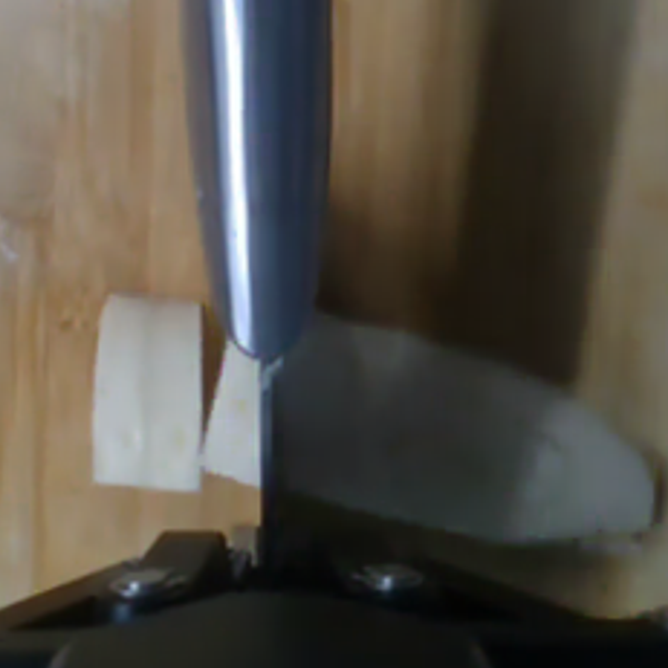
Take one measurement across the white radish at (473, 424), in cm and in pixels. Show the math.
Real size ≈ 3.6 cm
Edge pixels: (444, 532), (490, 362)
Apparent size = √((490 − 444)² + (532 − 362)²) = 176 px
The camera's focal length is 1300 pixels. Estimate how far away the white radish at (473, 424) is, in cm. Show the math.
Depth = focal length × real size / apparent size = 1300 × 3.6 / 176 = 26.6 cm
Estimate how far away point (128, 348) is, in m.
0.265
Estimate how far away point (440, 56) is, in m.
0.261
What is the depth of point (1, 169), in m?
0.266
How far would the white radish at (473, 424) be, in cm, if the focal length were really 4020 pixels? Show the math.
Depth = focal length × real size / apparent size = 4020 × 3.6 / 176 = 82.2 cm
